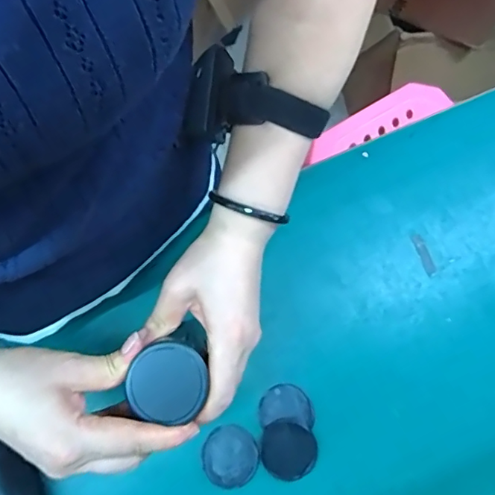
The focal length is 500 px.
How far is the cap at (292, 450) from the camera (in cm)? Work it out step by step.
Endpoints: (288, 420), (288, 481)
True size ~ 5.5 cm
Apparent size = 481 - 420 = 61 px
Depth = focal length * true size / apparent size = 500 * 5.5 / 61 = 45.1 cm
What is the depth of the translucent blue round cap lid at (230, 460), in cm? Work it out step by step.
Endpoints: (230, 424), (230, 489)
True size ~ 5.9 cm
Apparent size = 489 - 424 = 65 px
Depth = focal length * true size / apparent size = 500 * 5.9 / 65 = 45.4 cm
